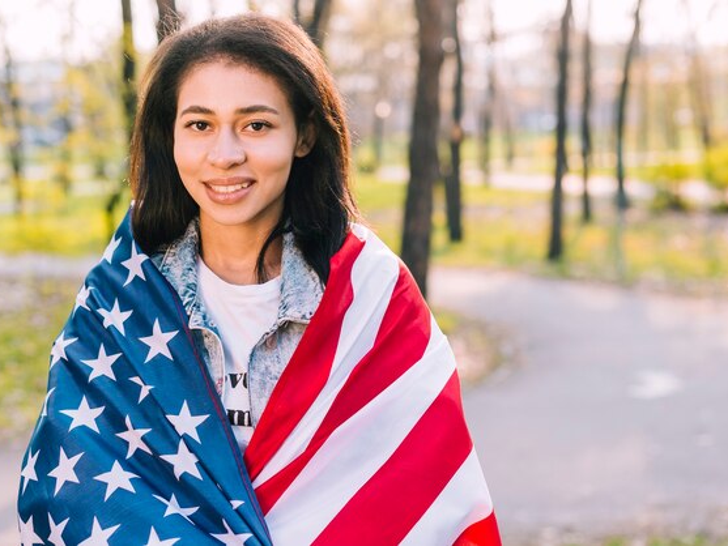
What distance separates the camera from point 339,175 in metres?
2.44

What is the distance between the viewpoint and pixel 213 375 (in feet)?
7.40

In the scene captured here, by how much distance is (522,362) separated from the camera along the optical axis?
10257mm

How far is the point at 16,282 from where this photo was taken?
15.9 metres

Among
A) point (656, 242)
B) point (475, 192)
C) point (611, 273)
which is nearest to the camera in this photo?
point (611, 273)

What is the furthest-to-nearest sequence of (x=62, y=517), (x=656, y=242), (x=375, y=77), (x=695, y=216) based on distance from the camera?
(x=375, y=77), (x=695, y=216), (x=656, y=242), (x=62, y=517)

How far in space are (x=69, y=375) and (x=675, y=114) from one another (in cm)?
4072

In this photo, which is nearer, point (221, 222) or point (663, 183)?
point (221, 222)

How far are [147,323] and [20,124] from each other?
20.0m

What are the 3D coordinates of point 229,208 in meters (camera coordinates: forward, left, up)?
(2.25, 0.32, 0.15)

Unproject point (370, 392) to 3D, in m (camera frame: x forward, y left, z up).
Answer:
(2.22, -0.02, -0.28)

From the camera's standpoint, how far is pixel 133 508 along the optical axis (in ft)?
6.73

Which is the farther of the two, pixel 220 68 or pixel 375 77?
pixel 375 77

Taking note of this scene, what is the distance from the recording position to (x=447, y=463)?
2.24 m

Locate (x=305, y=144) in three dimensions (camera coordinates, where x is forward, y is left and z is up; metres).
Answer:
(2.39, 0.15, 0.32)

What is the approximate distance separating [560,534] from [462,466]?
367 cm

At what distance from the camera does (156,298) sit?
2292 millimetres

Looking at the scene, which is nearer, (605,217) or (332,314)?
(332,314)

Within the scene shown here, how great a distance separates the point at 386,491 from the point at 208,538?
41 centimetres

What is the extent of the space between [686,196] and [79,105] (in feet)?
56.1

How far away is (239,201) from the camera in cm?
224

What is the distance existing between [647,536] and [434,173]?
4.92m

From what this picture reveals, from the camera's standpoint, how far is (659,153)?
98.2 ft
